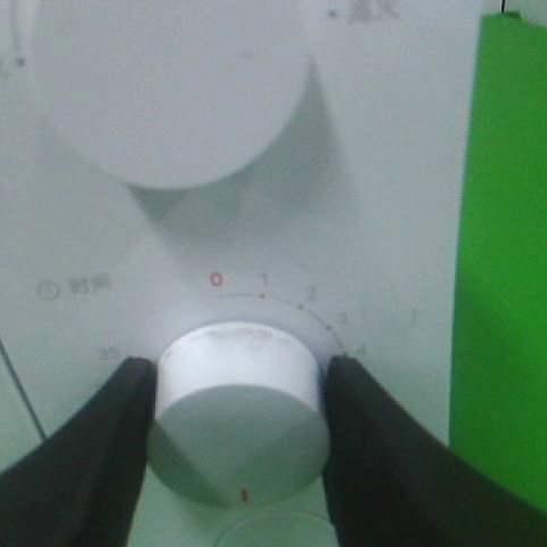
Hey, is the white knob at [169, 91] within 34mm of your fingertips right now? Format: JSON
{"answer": false}
